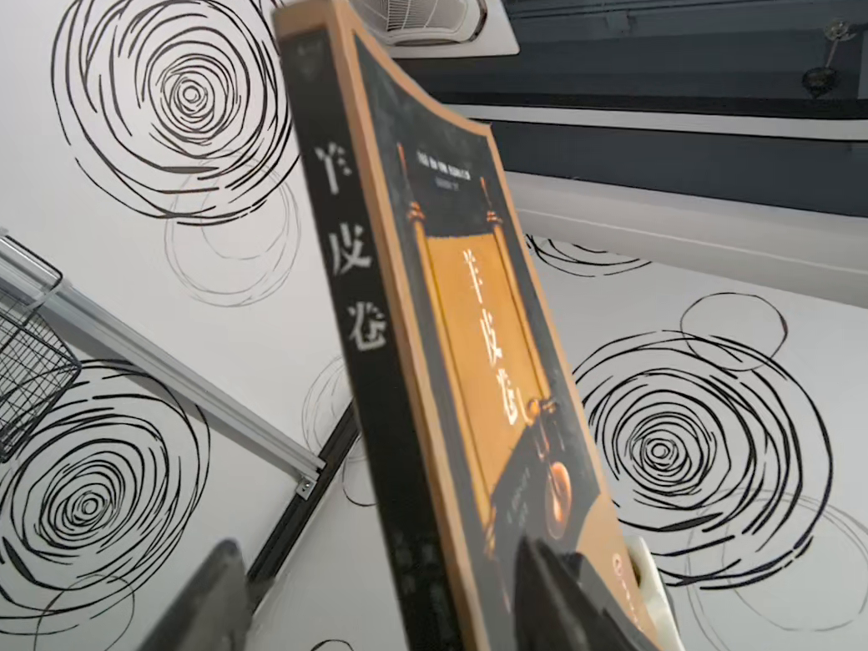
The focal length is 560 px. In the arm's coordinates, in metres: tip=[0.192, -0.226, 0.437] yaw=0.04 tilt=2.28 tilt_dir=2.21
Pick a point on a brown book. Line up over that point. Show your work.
Brown book: at (475, 435)
Spot straight below the gripper: (378, 568)
Error right in the picture ≈ 0.006 m
Error up in the picture ≈ 0.018 m
Picture right, in the arm's axes = (cos(yaw), sin(yaw)) = (cos(0.04), sin(0.04)) = (0.999, 0.040)
Picture up, in the arm's axes = (-sin(yaw), cos(yaw)) = (-0.040, 0.999)
Move = error right * picture right + error up * picture up = 0.006 * (0.999, 0.040) + 0.018 * (-0.040, 0.999) = (0.005, 0.018) m
Target = tip + move = (0.192, -0.226) + (0.005, 0.018) = (0.197, -0.208) m
Distance to move = sqrt(0.005^2 + 0.018^2) = 0.019 m
Lined up to begin with (within 0.02 m)? 0.019 < 0.02, so yes
